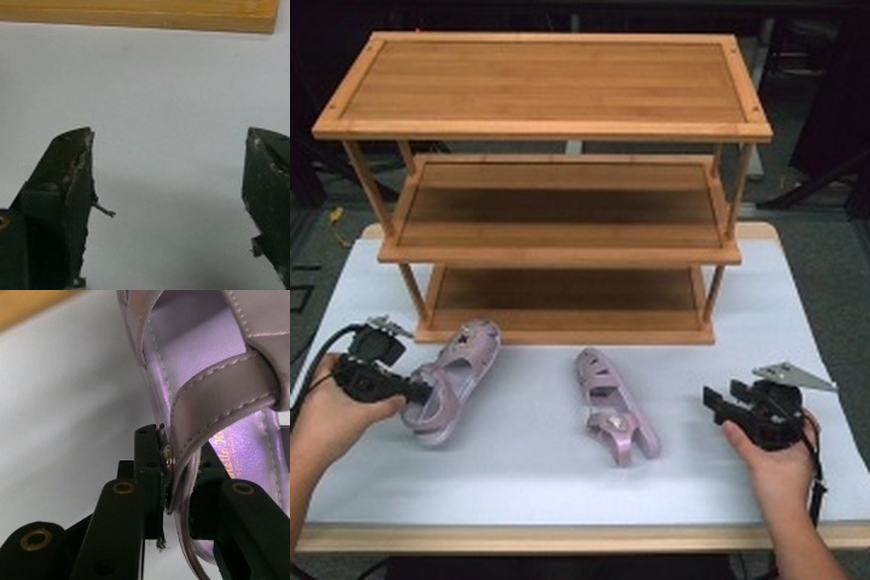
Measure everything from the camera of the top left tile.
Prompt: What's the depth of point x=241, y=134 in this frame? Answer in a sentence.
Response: The distance between the lens and point x=241, y=134 is 15.4 cm.

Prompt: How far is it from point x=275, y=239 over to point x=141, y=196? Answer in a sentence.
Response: In the real scene, point x=275, y=239 and point x=141, y=196 are separated by 6.9 cm, point to point.

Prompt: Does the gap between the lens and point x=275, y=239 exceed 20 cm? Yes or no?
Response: no

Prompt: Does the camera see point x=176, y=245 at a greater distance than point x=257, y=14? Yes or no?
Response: no

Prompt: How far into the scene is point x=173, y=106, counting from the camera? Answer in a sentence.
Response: The distance between the camera and point x=173, y=106 comes out to 16.9 cm.

